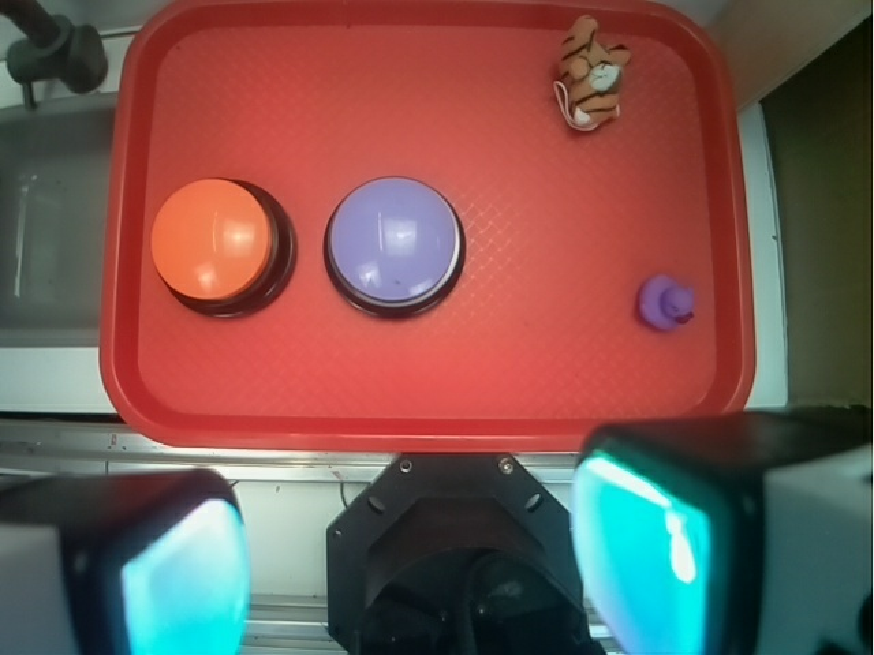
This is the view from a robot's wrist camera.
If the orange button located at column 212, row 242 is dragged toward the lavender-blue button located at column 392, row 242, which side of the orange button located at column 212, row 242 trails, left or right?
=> left
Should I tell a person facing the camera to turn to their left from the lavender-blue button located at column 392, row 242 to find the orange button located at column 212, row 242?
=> no
